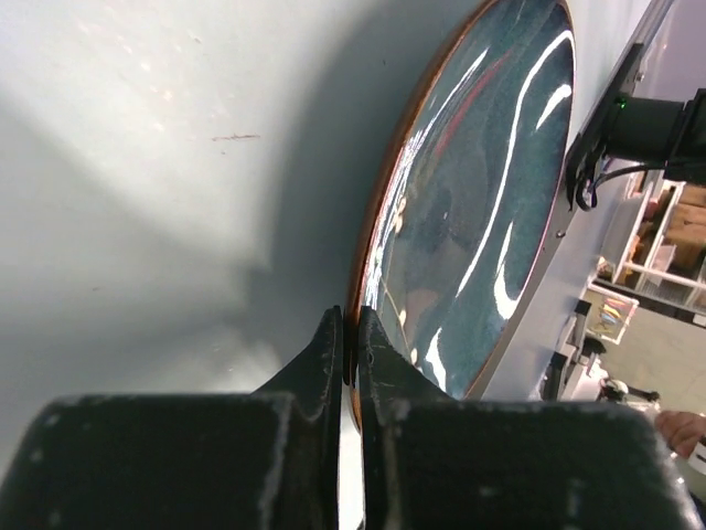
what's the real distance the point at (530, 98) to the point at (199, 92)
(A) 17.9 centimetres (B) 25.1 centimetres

A

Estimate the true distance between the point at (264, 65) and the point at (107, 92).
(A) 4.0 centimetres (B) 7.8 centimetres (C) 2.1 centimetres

A

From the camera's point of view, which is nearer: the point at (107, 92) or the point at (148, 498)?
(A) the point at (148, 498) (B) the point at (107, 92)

A

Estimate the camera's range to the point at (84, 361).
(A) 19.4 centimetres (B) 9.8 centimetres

B

